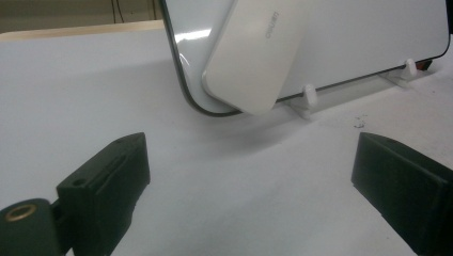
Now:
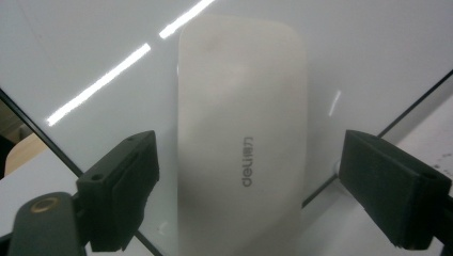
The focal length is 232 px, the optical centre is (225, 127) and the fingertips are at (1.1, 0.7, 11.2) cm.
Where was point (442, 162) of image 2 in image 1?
[362, 118]
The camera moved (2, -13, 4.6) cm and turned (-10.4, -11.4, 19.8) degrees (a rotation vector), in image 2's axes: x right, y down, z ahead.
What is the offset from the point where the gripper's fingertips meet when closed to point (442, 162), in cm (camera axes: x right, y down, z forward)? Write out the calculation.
In image 1: (362, 118)
Lens distortion: small
Without the rotation = (362, 118) rotated by (10.4, 11.4, -19.8) degrees = (419, 6)
Parallax in y = 6 − 162 = -156 px
Pixels from centre = 6 − 127 = -121 px
Depth = (focal length × move down − pixels from centre × move ahead) ÷ parallax = (232 × (-13) − (-121) × 4.6) ÷ (-156) = (-3016 − (-556.6)) ÷ (-156) = -2459.4 ÷ (-156) = 15.8 cm
Right of the camera ≈ 15.0 cm
Down from the camera ≈ 2.4 cm
From the fingertips = (right, down, depth) − fingertips = (15.0, 2.4, 15.8) − (1.1, 0.7, 11.2) = (13.9, 1.7, 4.6) cm
Between the fingers? no
